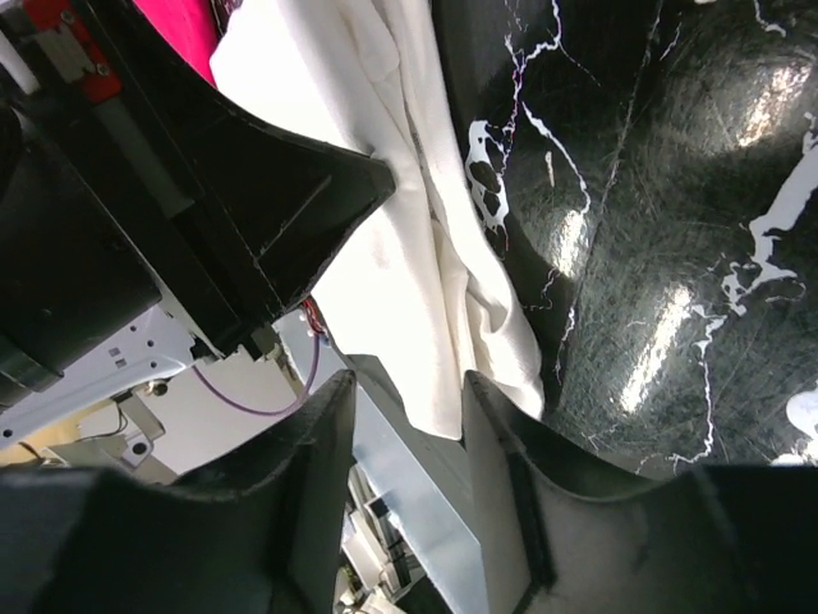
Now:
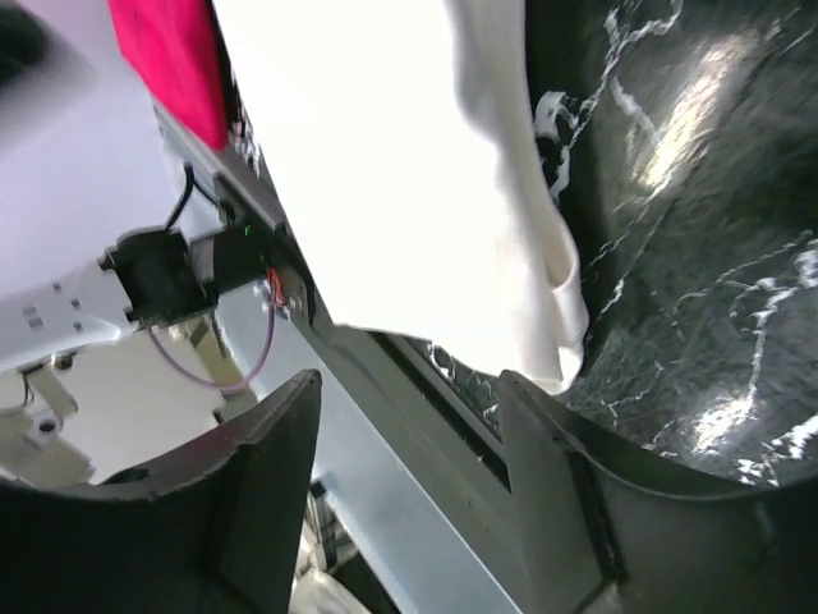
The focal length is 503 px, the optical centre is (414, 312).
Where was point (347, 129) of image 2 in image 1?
hidden
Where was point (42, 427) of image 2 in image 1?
[136, 450]
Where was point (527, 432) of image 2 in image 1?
on the gripper
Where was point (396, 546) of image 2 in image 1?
[450, 570]
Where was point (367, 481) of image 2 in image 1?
[416, 503]
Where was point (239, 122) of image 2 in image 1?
hidden
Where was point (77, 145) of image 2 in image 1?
hidden
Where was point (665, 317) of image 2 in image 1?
[617, 347]
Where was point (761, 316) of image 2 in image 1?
[700, 345]
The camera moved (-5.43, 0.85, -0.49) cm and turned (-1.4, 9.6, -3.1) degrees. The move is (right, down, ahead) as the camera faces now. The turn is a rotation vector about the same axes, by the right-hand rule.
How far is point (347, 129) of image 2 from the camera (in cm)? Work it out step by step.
In image 1: hidden, so can't triangulate
Depth by eye ≈ 24.7 cm
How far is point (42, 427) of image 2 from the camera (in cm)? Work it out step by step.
In image 1: (136, 450)
Lens distortion: small
With the camera's turn undone = (136, 450) rotated by (1.4, -9.6, 3.1) degrees = (8, 433)
Shift in x = 8 - 42 = -34 px
Pixels from centre = 8 - 414 = -406 px
Depth = (focal length * move right - pixels from centre * move ahead) / shift = (503 * (-5.43) - (-406) * (-0.49)) / (-34) = (-2731.29 - 198.94) / (-34) = -2930.23 / (-34) = 86.2 cm
